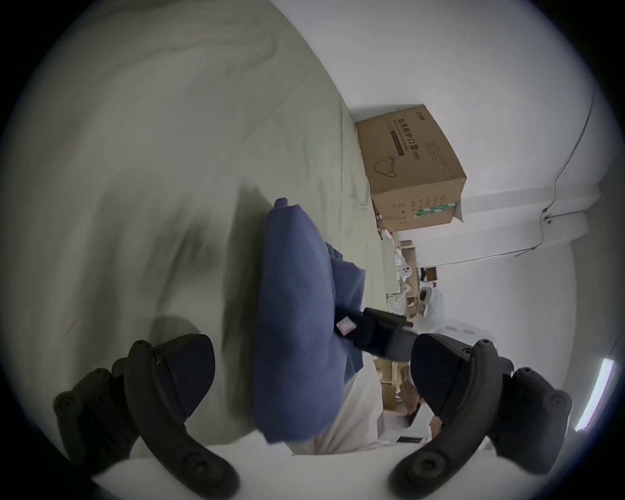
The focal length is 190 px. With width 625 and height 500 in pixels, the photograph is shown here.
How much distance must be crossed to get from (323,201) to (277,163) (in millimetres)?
113

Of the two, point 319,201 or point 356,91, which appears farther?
point 356,91

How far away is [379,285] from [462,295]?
9.078ft

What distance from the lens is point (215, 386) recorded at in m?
0.092

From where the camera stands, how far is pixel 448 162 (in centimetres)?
67.1

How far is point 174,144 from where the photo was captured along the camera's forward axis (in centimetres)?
8.7

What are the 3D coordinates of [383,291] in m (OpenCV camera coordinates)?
(0.310, 0.178, 0.763)

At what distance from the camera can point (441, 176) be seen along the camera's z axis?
682 millimetres

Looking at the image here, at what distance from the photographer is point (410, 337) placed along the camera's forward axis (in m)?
0.170

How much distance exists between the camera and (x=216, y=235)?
0.381 feet

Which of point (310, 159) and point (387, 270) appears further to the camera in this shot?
point (387, 270)

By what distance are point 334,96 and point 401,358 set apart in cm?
88.9

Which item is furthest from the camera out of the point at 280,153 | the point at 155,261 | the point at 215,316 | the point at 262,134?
the point at 280,153

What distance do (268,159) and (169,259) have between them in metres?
0.140

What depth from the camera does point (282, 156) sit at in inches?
7.89

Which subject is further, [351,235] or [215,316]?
[351,235]

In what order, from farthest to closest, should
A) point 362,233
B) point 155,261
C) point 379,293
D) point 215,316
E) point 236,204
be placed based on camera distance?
1. point 379,293
2. point 362,233
3. point 236,204
4. point 215,316
5. point 155,261

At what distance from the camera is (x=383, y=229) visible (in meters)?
1.115

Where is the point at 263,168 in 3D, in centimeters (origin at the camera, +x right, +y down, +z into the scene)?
(-4.8, -8.1, 16.8)

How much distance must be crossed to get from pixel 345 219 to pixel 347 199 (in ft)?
0.223

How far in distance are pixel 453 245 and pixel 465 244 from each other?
0.218m

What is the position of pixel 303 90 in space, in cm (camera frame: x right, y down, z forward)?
(-2.0, -34.5, 30.0)

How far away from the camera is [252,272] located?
5.61 inches
